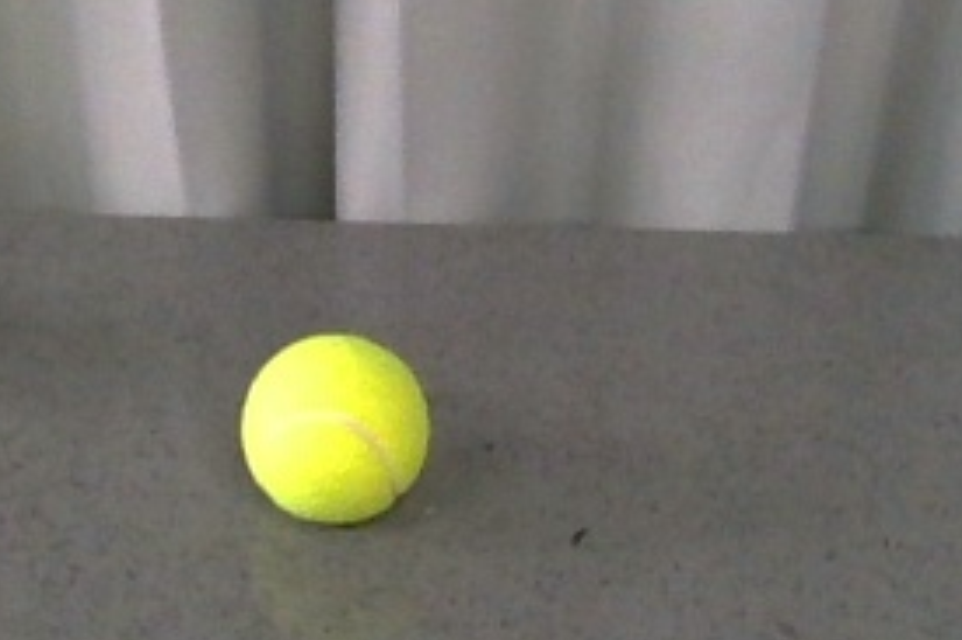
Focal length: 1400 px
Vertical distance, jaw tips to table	0.275 m
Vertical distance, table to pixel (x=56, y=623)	0.000 m
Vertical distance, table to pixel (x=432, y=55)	0.094 m
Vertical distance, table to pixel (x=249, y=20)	0.105 m
